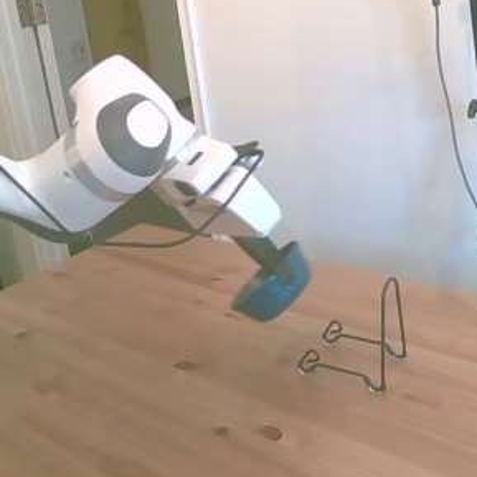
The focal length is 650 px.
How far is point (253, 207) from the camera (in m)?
0.69
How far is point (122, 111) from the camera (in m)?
0.64
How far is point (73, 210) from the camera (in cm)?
66.2
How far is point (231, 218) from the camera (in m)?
0.72
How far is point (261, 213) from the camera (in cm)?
69.6
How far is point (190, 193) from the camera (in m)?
0.71
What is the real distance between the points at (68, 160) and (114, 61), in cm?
13.2
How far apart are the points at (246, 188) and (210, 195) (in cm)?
3.9
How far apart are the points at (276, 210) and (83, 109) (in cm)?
23.0
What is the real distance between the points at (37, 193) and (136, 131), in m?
0.12
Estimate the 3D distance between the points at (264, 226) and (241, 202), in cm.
3.7
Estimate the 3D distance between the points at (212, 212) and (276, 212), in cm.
9.2
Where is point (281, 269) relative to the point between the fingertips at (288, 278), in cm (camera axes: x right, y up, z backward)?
-0.9, 1.3, 1.5
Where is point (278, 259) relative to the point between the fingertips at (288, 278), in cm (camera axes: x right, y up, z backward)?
-1.4, 2.6, 1.8
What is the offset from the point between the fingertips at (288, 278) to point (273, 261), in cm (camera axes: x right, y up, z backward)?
-2.0, 2.4, 2.2
